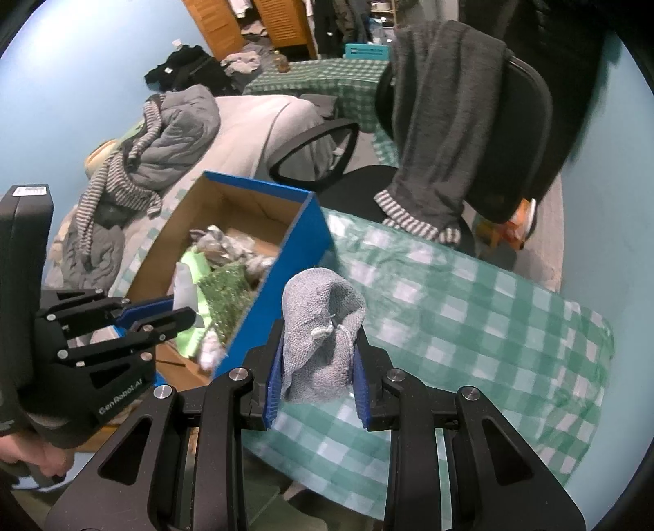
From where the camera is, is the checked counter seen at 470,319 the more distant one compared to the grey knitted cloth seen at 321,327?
Yep
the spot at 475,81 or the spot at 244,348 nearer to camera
The spot at 244,348
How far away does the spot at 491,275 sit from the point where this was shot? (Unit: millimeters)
Approximately 295 mm
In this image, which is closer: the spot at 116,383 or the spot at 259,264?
The spot at 116,383
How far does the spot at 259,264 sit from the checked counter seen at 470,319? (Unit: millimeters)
Approximately 302 mm
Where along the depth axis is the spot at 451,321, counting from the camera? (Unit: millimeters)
Approximately 290 mm
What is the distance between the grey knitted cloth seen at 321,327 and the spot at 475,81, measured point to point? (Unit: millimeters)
Approximately 523 mm
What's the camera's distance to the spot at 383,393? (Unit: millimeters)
Approximately 70 mm
